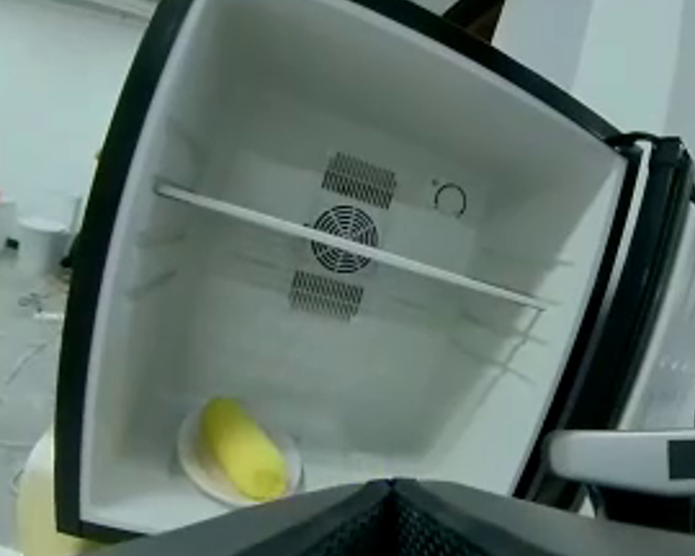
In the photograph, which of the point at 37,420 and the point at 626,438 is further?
the point at 37,420

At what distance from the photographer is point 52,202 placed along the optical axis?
3181 mm

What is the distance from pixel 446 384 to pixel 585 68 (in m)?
0.612

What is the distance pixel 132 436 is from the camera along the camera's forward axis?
1.122 feet

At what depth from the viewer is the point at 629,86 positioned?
1.574 feet

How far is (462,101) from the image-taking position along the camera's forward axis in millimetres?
318

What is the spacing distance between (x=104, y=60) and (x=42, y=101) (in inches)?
27.94

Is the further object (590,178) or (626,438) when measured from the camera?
(590,178)

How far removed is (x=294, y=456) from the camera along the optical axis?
421mm

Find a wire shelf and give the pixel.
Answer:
(353,248)

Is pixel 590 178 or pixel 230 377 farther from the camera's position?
pixel 230 377

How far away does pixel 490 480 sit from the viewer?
14.09 inches

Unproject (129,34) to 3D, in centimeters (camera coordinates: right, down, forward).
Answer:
(-215.5, -238.1, 325.9)

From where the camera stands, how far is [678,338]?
0.373 m

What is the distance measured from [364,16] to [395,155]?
0.237m

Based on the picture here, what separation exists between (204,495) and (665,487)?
1.141ft

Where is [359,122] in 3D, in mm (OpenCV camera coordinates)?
(12, -189, 455)

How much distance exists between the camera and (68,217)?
10.451ft
